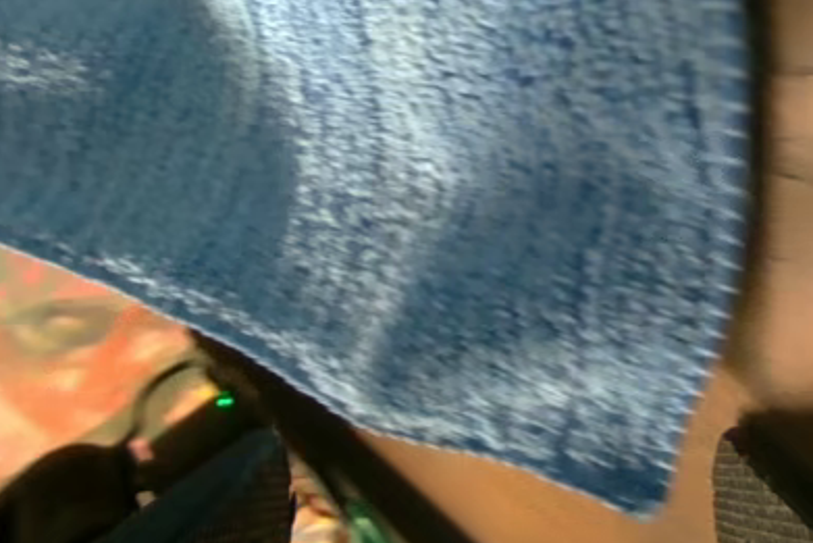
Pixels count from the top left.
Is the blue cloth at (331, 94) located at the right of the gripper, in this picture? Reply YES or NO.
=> NO
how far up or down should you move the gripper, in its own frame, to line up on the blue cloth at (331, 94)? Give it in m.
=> Up: 0.043 m
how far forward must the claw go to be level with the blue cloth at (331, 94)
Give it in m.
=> About 0.049 m
